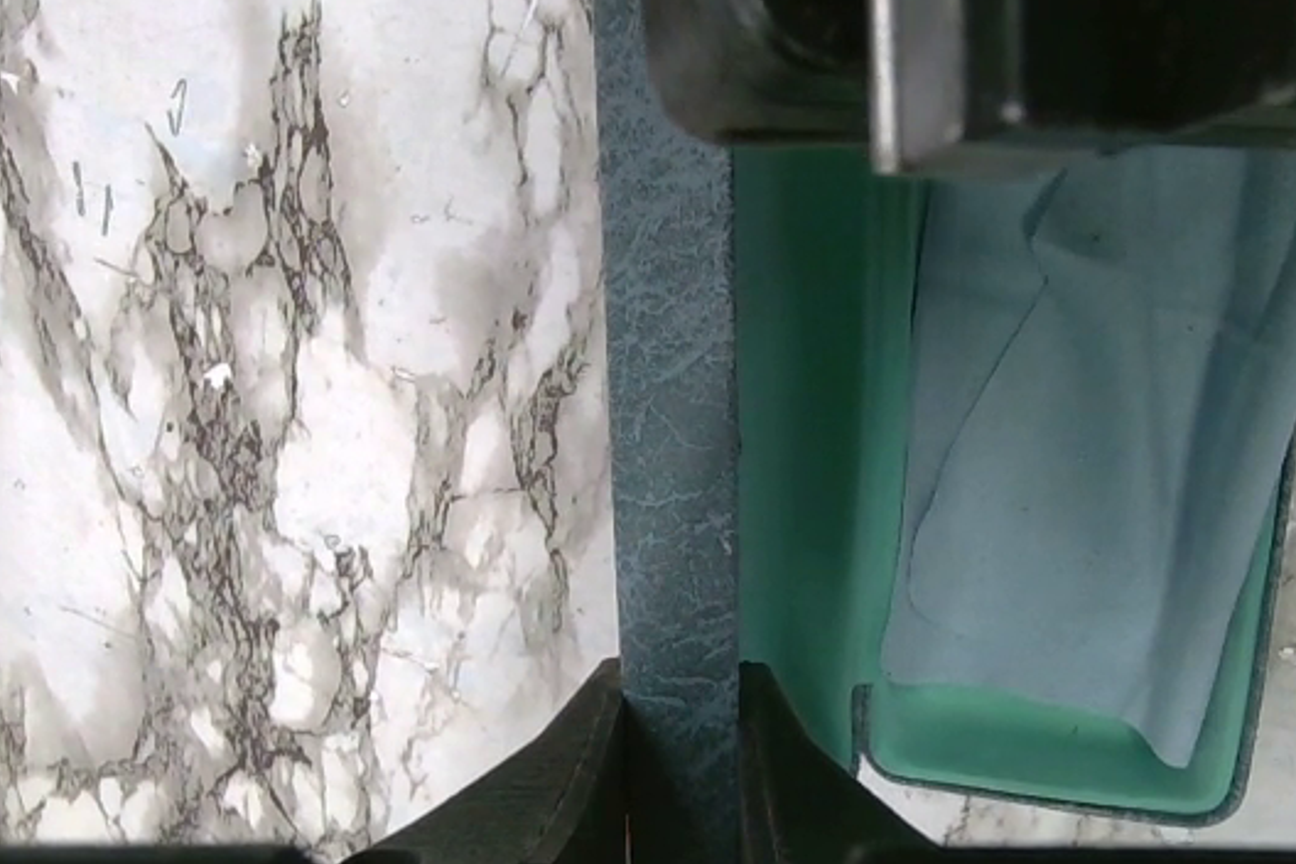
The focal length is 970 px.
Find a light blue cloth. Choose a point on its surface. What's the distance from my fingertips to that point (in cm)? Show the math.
Where the fingertips would meet: pixel (688, 684), depth ≈ 14.9 cm
Light blue cloth: pixel (1125, 310), depth ≈ 15.4 cm
Forward = object depth - fingertip depth = 15.4 - 14.9 = 0.5 cm
Right of the fingertips ≈ 7.0 cm
Down from the fingertips ≈ -5.9 cm
Total distance = sqrt(forward^2 + right^2 + down^2) = sqrt(0.5^2 + 7.0^2 + (-5.9)^2) = 9.2 cm
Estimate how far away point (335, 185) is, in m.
0.213
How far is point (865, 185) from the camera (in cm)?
14.0
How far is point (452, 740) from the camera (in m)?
0.254
